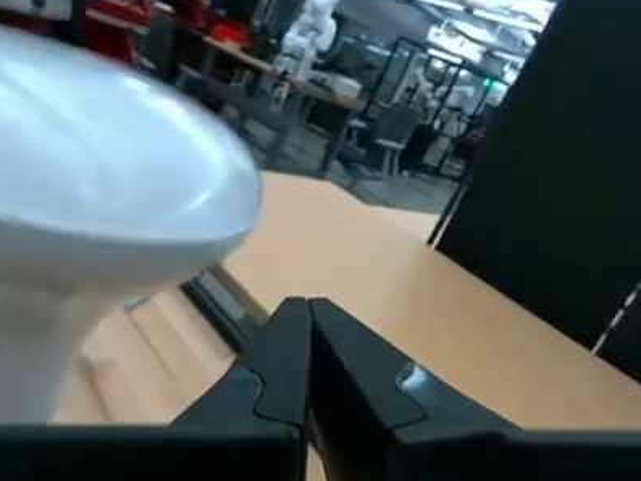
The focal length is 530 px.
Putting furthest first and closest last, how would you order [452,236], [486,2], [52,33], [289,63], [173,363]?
[486,2] > [289,63] > [452,236] > [173,363] > [52,33]

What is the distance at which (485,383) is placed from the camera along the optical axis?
0.81 meters

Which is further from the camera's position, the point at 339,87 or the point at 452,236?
the point at 339,87

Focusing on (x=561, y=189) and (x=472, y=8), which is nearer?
(x=561, y=189)

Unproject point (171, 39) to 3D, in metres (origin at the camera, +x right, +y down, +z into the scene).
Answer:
(-1.016, -1.374, 3.417)

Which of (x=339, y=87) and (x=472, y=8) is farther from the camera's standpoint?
(x=472, y=8)

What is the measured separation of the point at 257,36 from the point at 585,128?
288.4 centimetres

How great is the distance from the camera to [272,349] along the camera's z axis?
7.8 centimetres

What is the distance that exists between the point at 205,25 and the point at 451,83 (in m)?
2.89

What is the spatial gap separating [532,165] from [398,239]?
344 mm

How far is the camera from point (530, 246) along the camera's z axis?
49.37 inches

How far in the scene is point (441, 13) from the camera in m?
5.50

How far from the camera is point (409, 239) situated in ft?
4.49

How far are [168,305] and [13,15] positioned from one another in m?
0.46

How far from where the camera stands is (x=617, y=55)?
113.7cm

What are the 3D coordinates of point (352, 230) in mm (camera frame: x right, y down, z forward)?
(69, -25, 1217)

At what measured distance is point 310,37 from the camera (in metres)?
3.25

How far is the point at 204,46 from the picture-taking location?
11.675 ft

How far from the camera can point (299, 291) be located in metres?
0.79

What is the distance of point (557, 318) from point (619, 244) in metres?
0.20

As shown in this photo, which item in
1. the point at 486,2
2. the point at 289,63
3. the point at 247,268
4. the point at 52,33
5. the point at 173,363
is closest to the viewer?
the point at 52,33

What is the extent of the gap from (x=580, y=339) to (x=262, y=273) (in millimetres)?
763

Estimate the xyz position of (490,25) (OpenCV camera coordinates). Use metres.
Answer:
(1.693, -2.188, 5.441)
